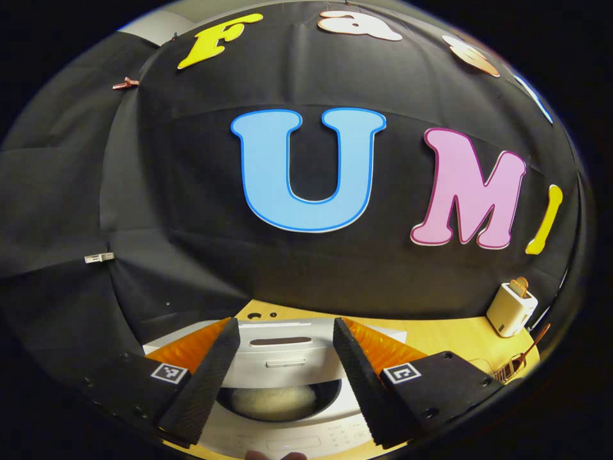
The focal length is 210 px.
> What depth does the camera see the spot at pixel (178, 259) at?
58.0 cm
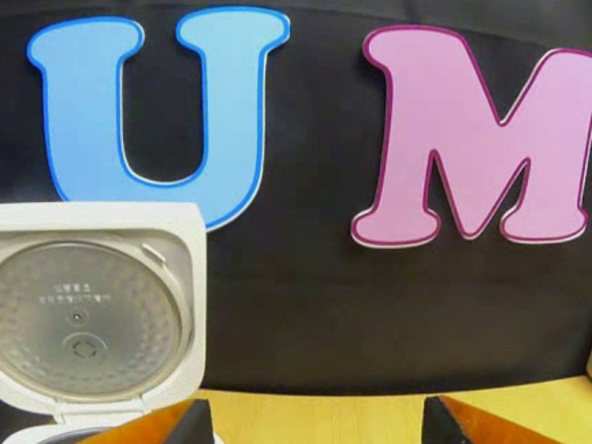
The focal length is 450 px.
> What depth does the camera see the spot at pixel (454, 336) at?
61.8 cm
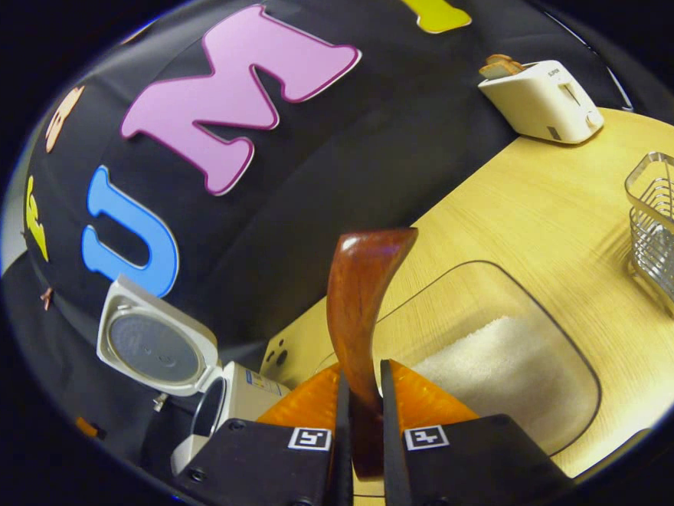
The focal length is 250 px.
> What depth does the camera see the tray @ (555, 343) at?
14.3 cm
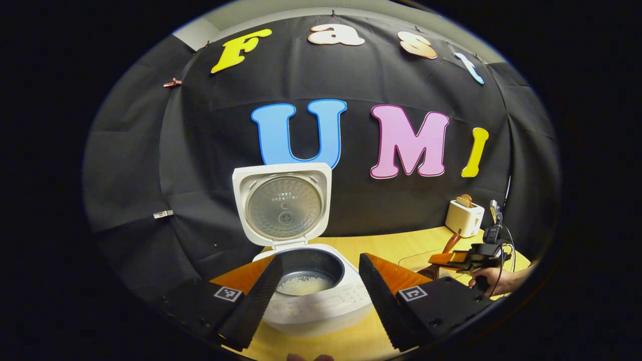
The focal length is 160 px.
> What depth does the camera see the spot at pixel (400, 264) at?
47.2 cm
